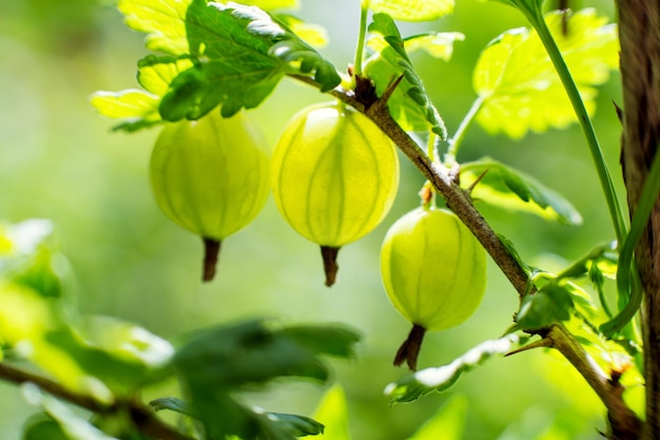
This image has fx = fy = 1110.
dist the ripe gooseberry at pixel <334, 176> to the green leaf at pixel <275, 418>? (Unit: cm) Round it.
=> 4 centimeters.
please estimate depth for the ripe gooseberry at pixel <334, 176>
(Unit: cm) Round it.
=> 15 centimeters.
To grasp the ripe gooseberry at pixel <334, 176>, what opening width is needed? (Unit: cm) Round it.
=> 2 centimeters.
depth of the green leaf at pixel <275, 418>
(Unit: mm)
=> 130 millimeters.
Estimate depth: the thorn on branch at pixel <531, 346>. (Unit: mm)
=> 141 millimeters.
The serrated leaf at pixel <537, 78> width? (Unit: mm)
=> 18 millimeters.
